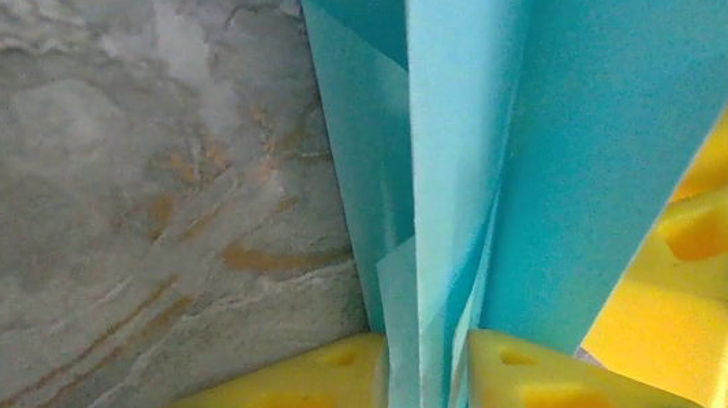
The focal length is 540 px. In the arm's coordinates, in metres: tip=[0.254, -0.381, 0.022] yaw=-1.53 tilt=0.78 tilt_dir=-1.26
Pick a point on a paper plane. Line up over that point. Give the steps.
Paper plane: at (547, 49)
Spot straight below the gripper: (425, 360)
Gap right in the picture ≈ 0.009 m
Gap up in the picture ≈ 0.053 m
Picture right, in the arm's axes = (cos(yaw), sin(yaw)) = (cos(-1.53), sin(-1.53)) = (0.041, -0.999)
Picture up, in the arm's axes = (-sin(yaw), cos(yaw)) = (0.999, 0.041)
Move = gap right · picture right + gap up · picture up = 0.009 · (0.041, -0.999) + 0.053 · (0.999, 0.041) = (0.053, -0.007) m
Goal = tip + move = (0.254, -0.381) + (0.053, -0.007) = (0.307, -0.388) m
Length of the move = √(0.053² + (-0.007)²) = 0.053 m
Already lined up (within 0.02 m)? 0.053 ≥ 0.02, so no
